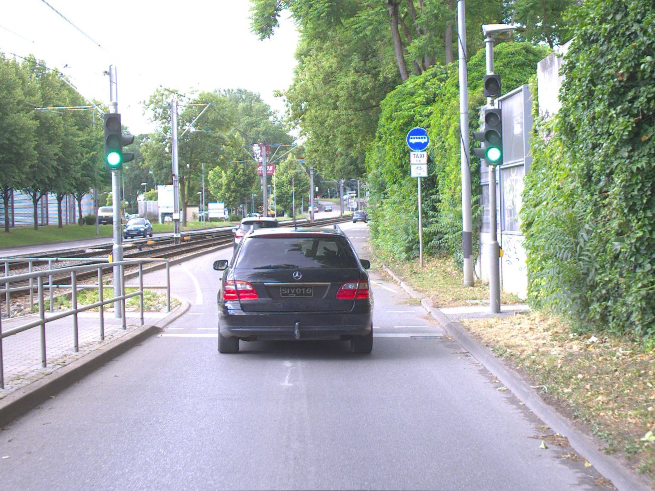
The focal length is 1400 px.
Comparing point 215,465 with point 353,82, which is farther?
point 353,82

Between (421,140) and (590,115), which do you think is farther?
(421,140)

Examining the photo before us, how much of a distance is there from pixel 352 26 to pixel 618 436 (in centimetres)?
3912

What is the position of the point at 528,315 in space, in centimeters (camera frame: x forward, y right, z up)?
(2005, 287, -100)

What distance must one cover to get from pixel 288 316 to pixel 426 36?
36946 mm

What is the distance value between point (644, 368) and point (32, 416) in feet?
17.2

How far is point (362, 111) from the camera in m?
56.0

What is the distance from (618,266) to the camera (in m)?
14.3

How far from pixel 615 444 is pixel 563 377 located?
10.8ft

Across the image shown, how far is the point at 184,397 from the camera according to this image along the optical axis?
12472mm

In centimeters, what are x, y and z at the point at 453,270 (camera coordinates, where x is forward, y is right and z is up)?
(3403, 306, -60)

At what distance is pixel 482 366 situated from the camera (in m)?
15.3

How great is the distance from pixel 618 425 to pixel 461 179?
69.3 feet

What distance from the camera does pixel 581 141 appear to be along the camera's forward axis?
15.6m

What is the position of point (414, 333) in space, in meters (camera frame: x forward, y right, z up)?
(19.63, 1.22, -1.22)

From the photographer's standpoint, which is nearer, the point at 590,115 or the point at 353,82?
the point at 590,115

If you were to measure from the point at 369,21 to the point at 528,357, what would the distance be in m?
31.5

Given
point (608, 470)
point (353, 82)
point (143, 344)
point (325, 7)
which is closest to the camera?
point (608, 470)

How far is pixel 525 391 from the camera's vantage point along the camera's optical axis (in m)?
12.6

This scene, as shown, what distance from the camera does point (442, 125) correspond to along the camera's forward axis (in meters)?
31.2

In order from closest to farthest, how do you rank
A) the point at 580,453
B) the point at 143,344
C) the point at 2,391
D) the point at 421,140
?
1. the point at 580,453
2. the point at 2,391
3. the point at 143,344
4. the point at 421,140

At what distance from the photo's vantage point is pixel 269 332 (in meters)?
14.8

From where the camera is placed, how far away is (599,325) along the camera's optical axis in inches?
621
